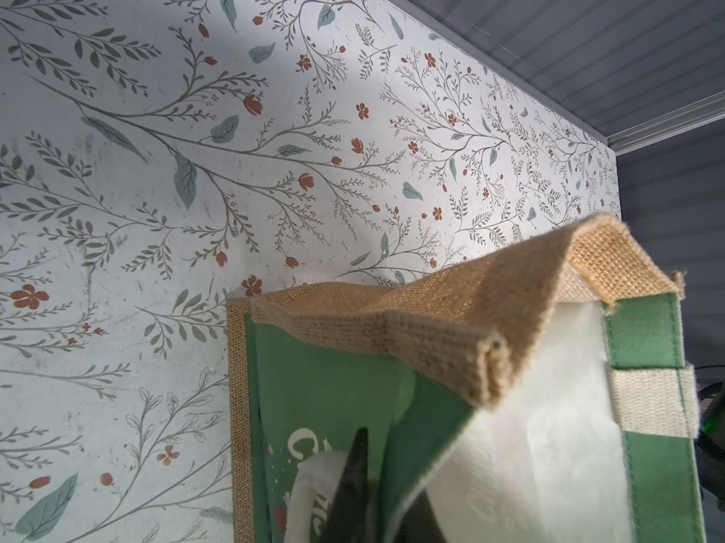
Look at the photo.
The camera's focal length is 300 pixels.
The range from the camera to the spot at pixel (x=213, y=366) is 244 millimetres.
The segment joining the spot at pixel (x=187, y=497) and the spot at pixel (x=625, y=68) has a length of 815 millimetres.
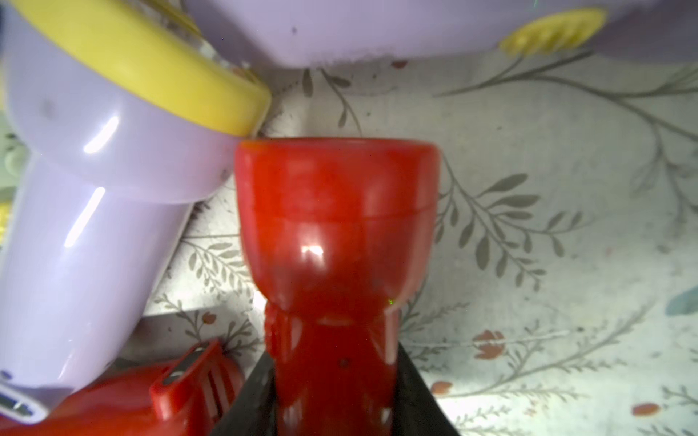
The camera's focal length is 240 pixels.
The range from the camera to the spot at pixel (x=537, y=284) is 82 millimetres.
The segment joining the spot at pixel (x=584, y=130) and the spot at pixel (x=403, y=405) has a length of 90 millimetres.
